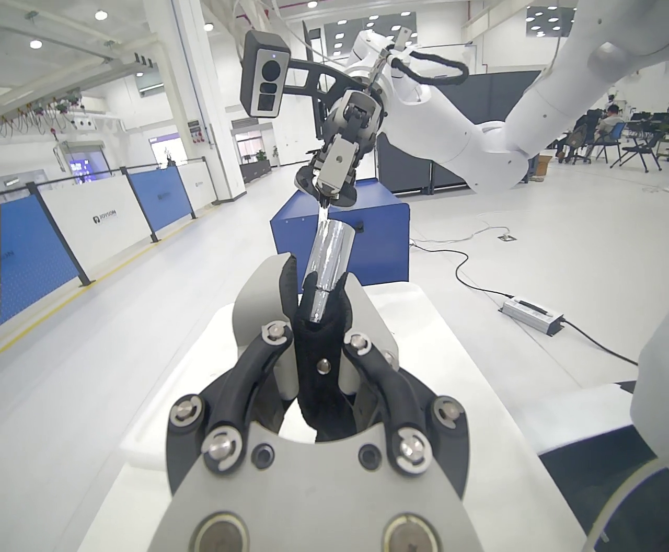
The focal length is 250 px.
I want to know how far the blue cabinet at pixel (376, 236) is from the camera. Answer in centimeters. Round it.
roughly 73 centimeters
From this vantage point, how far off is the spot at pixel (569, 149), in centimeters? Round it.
roughly 471 centimeters
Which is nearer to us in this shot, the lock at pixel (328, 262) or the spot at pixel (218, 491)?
the spot at pixel (218, 491)
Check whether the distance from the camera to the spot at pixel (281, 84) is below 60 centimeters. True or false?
true
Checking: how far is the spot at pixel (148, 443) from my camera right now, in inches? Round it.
roughly 14 inches
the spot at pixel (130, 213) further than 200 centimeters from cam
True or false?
true
